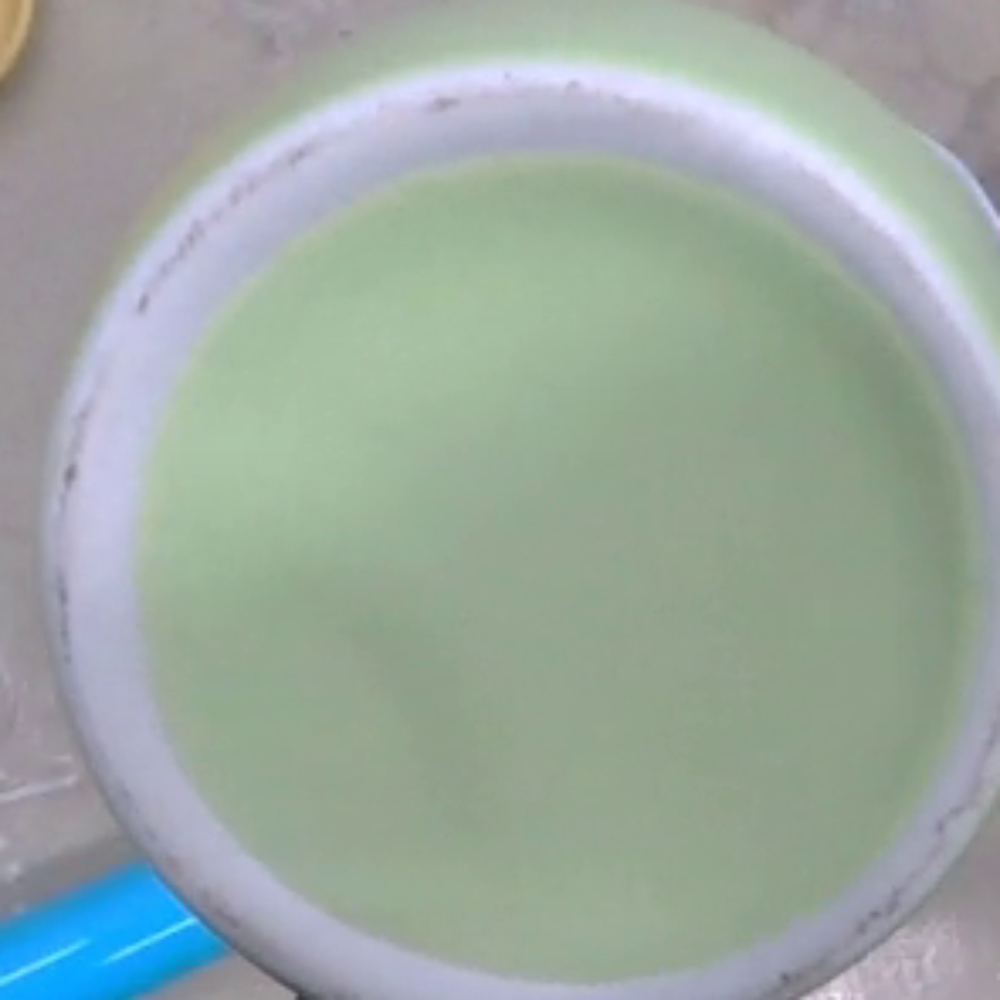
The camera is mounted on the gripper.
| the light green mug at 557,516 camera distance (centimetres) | 7.9 |
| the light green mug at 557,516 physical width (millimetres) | 56 |
